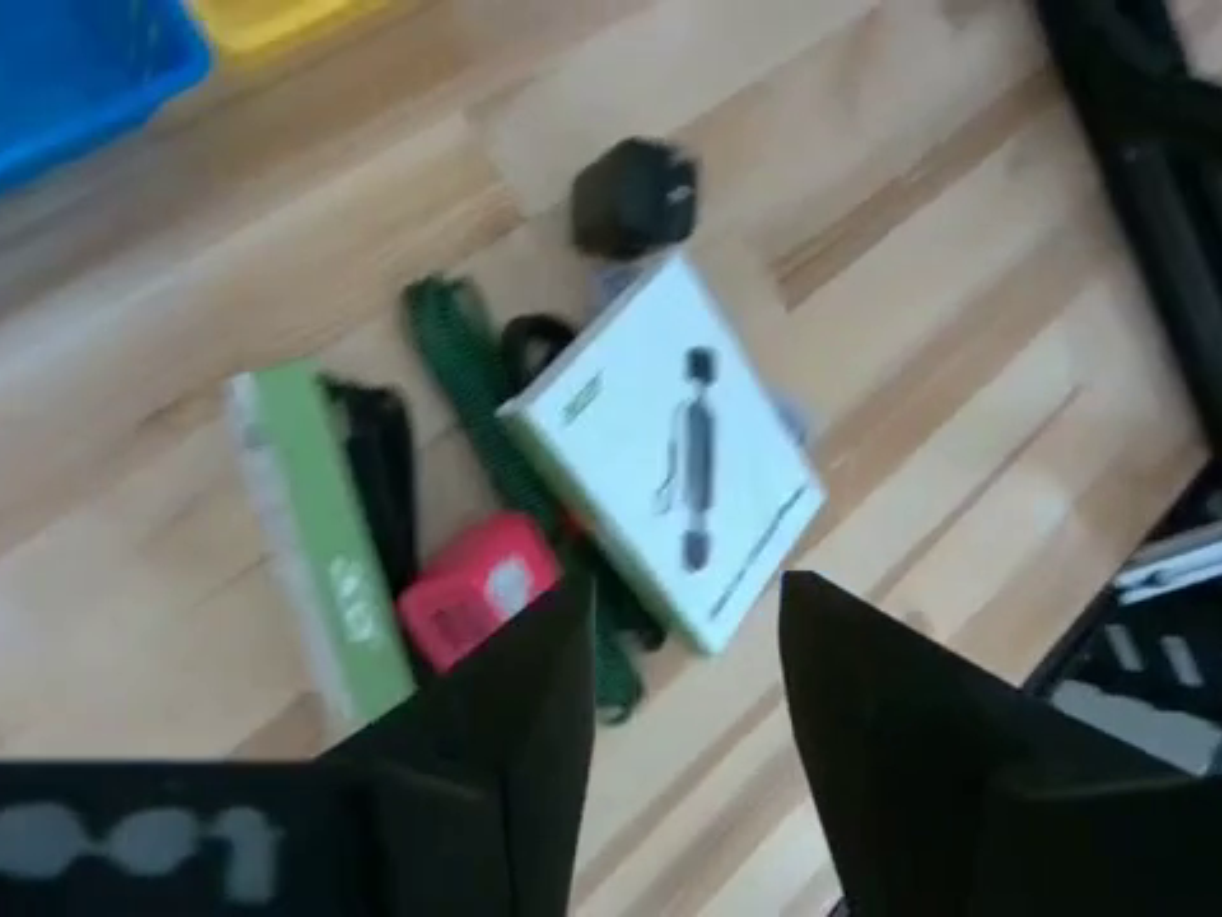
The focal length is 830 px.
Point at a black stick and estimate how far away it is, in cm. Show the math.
Pixel: (383, 480)
Edge pixels: (361, 385), (417, 568)
Apparent size = sqrt((417 - 361)^2 + (568 - 385)^2) = 191 px
True size: about 6.1 cm
Distance = focal length * true size / apparent size = 830 * 6.1 / 191 = 26.5 cm
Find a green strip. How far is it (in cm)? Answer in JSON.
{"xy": [316, 546], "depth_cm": 19.0}
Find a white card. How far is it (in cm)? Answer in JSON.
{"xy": [668, 454], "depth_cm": 28.0}
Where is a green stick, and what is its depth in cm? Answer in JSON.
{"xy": [469, 390], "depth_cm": 28.1}
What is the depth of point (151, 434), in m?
0.250
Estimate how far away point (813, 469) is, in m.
0.362
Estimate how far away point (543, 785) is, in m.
0.071
